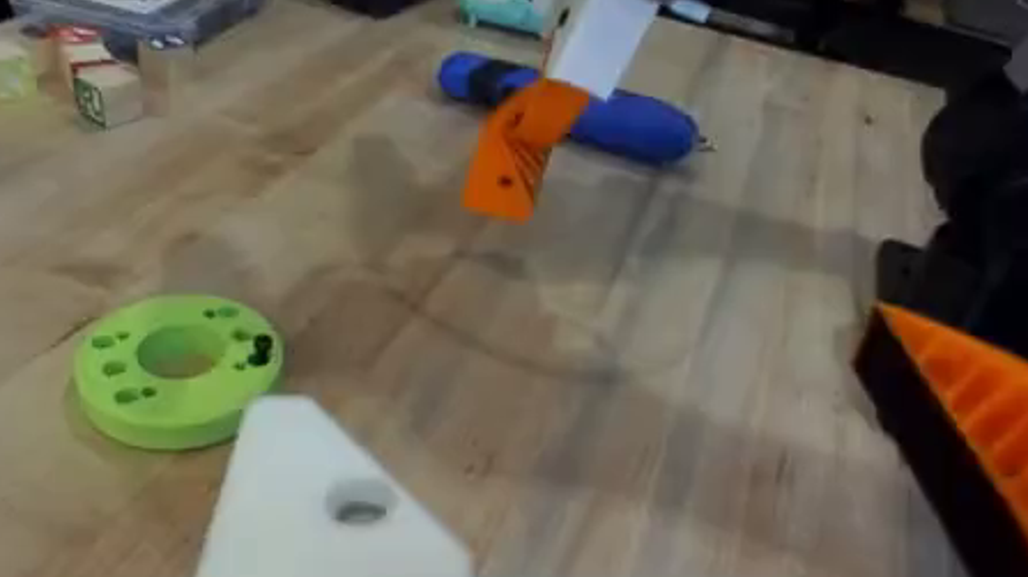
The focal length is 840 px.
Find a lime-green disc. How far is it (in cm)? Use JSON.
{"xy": [180, 357], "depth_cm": 39.4}
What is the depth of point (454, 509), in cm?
35.0
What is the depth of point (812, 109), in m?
0.77
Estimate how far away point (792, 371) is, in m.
0.46
